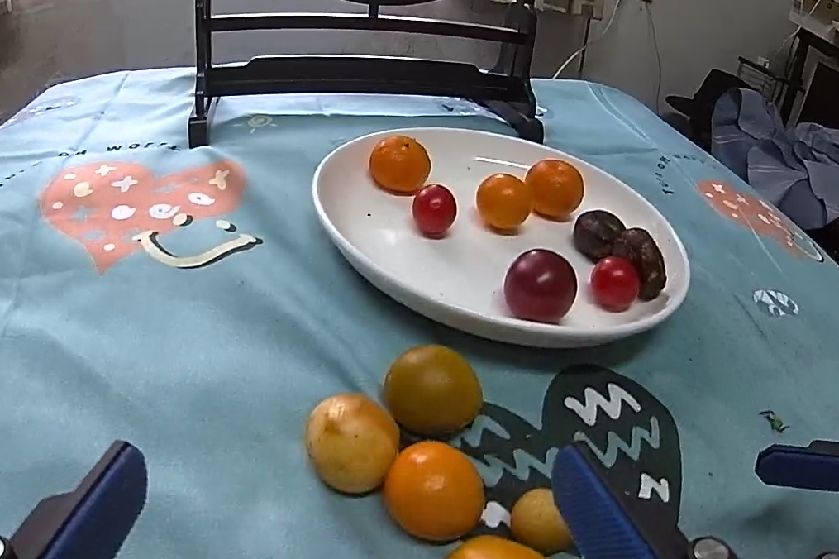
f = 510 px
The yellow fruit at pixel (349, 430) appears at a camera distance of 17.8 centimeters.
Along the camera's viewing axis, the white oval plate is 29.2 centimeters out.
As the crow flies, the white oval plate at pixel (450, 277) to the red tomato at pixel (616, 284) is 9.8 centimeters.
